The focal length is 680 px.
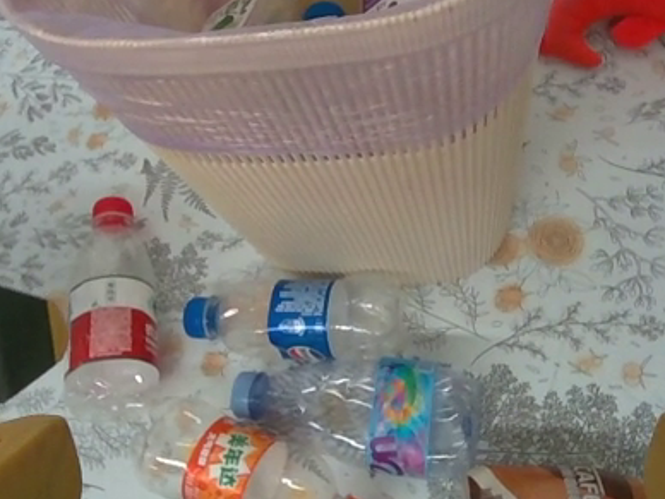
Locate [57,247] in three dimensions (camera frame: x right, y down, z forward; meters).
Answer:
(-0.236, -0.002, 0.589)

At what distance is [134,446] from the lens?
50.0 centimetres

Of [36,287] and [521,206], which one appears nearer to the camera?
[521,206]

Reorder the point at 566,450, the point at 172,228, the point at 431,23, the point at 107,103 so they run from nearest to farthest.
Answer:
the point at 431,23, the point at 107,103, the point at 566,450, the point at 172,228

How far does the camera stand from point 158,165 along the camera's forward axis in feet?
1.969

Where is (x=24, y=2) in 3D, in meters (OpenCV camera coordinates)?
(-0.128, -0.103, 0.278)

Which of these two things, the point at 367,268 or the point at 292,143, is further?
the point at 367,268

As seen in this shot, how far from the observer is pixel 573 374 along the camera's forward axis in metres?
0.449

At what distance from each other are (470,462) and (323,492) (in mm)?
93

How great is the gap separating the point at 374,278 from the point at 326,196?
120 millimetres

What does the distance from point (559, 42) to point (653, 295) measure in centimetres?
21.7

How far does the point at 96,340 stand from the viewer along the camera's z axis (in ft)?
1.526

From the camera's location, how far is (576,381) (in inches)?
17.57

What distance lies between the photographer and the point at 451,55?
0.807 feet

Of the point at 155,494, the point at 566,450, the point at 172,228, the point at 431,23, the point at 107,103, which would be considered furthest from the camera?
the point at 172,228

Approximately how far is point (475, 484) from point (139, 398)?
0.843 feet

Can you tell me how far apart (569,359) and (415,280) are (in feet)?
0.387

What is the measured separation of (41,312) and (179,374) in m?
0.152

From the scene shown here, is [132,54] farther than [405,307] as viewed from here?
No

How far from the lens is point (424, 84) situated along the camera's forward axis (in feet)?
0.853

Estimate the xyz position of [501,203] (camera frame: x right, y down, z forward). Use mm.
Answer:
(104, -29, 412)

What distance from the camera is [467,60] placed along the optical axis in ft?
0.830

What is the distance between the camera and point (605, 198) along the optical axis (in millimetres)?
492
